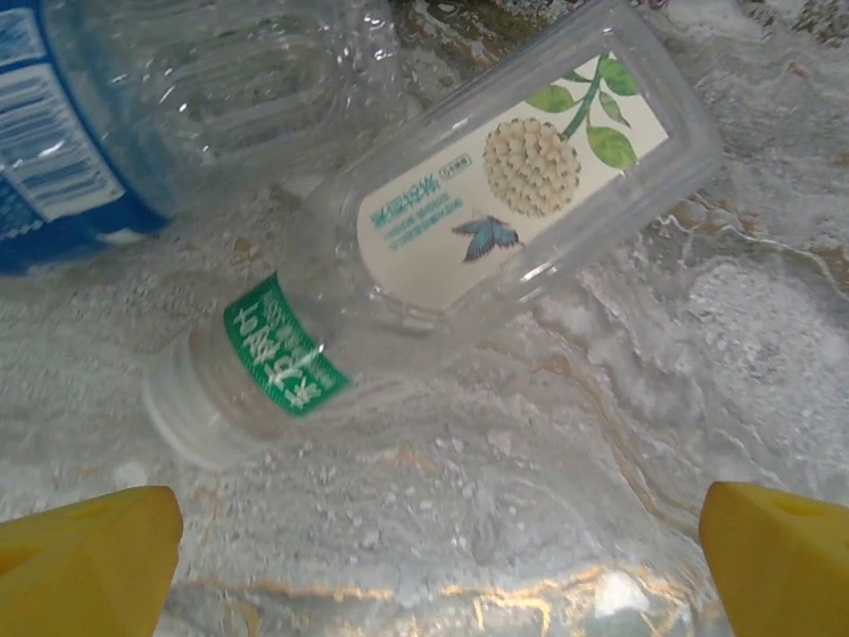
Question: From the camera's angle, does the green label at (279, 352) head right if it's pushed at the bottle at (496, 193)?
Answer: yes

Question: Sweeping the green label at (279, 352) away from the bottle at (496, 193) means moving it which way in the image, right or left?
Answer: left

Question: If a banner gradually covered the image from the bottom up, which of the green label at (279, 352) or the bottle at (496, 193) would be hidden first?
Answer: the green label

